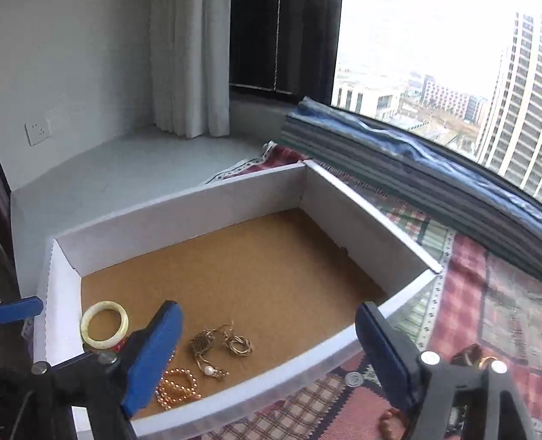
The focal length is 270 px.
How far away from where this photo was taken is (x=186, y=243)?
43.6 centimetres

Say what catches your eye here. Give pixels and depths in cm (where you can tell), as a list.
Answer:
- folded striped blanket (444, 174): 49.6 cm
- necklace (201, 343)
- bangle (105, 323)

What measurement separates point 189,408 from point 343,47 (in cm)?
87.2

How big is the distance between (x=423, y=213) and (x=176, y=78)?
817 millimetres

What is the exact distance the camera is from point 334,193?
431mm

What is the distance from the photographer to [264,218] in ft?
1.639

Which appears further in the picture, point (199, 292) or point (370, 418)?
point (199, 292)

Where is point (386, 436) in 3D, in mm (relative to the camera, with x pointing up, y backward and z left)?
(-248, -205, -135)

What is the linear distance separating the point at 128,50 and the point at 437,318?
1169mm

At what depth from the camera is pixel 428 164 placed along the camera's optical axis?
0.518m

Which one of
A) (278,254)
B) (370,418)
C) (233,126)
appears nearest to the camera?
(370,418)

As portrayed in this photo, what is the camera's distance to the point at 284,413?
23.5cm

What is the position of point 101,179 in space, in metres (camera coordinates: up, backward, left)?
(0.117, -0.616, 0.465)

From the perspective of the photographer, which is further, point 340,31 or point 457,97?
point 340,31

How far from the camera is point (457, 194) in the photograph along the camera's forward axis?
1.591 feet

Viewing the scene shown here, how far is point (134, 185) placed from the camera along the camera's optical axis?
59.2cm

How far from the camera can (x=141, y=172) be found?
0.643 metres

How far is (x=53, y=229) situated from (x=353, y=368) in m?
0.645
